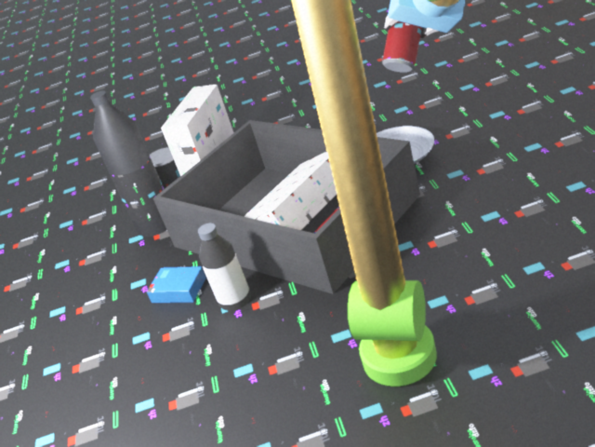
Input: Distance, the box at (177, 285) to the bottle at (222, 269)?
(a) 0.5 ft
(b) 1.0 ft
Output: a
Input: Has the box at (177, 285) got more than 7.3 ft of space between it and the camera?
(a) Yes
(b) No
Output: b
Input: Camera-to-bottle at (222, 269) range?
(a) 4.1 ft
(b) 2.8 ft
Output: a
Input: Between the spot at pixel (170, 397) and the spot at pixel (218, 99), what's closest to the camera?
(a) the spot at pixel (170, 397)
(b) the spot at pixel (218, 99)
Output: a
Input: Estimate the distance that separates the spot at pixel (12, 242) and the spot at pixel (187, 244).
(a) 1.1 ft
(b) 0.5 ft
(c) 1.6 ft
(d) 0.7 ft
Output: c
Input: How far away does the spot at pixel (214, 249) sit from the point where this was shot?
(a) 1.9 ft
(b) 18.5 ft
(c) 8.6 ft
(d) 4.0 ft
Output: d
